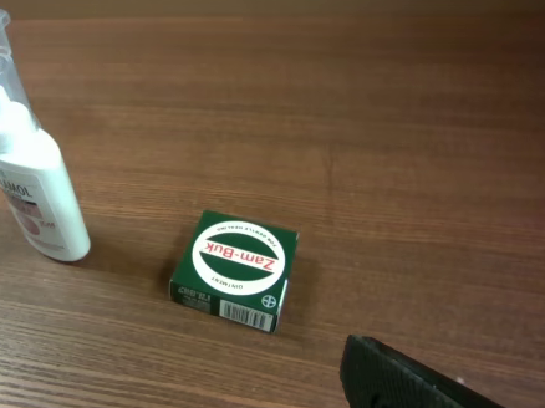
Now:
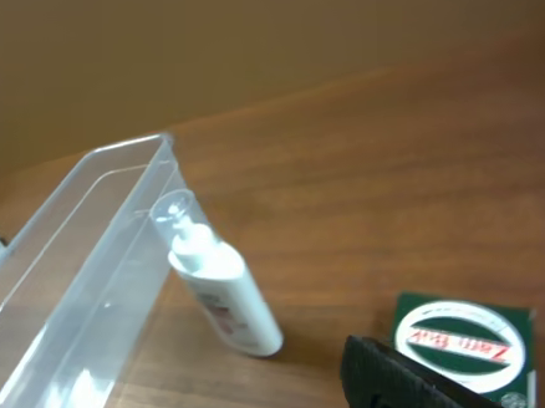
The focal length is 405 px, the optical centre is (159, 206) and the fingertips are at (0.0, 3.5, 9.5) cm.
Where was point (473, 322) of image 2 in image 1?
[255, 239]
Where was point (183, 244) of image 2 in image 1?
out of view
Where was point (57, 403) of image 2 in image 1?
out of view
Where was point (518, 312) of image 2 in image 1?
[288, 234]
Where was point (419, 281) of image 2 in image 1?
[222, 204]
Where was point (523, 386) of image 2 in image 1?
[278, 291]
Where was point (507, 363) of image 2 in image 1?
[271, 272]
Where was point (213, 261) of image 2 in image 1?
[26, 146]
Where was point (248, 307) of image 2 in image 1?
[58, 205]
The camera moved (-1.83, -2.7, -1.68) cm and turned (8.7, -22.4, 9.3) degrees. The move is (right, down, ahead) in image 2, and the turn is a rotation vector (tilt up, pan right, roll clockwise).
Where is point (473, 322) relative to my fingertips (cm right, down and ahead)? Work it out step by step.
Same point in image 1: (255, 239)
Lens distortion: small
With the camera's turn undone = (255, 239) rotated by (-8.7, 22.4, -9.3) degrees = (466, 281)
Shift in y = 281 − 322 = -41 px
Pixels from centre = 281 − 206 = 75 px
Depth = (focal length × move down − pixels from centre × move ahead) ÷ shift = (405 × (-2.7) − 75 × (-1.68)) ÷ (-41) = (-1093.5 − (-126)) ÷ (-41) = -967.5 ÷ (-41) = 23.6 cm
Right of the camera ≈ 18.6 cm
Down from the camera ≈ 6.9 cm
Offset = (right, down, depth) − fingertips = (18.6, 6.9, 23.6) − (0.0, 3.5, 9.5) = (18.6, 3.4, 14.1) cm
Would the fingertips close on that exact spot? no
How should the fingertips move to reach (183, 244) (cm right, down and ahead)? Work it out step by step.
Same point in image 1: out of view, so can't triangulate
Depth by eye ≈ 24.7 cm
Right of the camera = (x − centre x) × depth ÷ focal length = (183 − 159) × 24.7 ÷ 405 = 1.5 cm
Down from the camera = (y − centre y) × depth ÷ focal length = (244 − 206) × 24.7 ÷ 405 = 2.3 cm
Offset = (right, down, depth) − fingertips = (1.5, 2.3, 24.7) − (0.0, 3.5, 9.5) = (1.5, -1.2, 15.2) cm
Would the fingertips close on that exact spot? no
